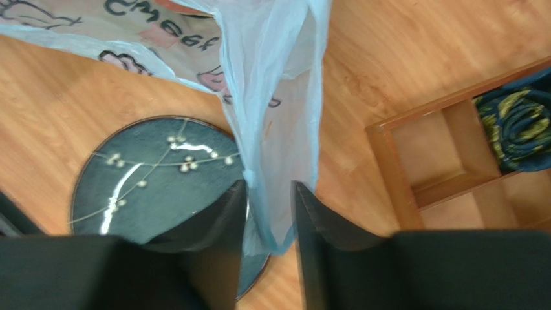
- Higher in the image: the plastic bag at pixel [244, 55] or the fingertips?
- the plastic bag at pixel [244, 55]
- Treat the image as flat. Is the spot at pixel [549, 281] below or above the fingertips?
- below
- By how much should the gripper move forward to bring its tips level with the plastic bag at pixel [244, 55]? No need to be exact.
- about 0.05 meters
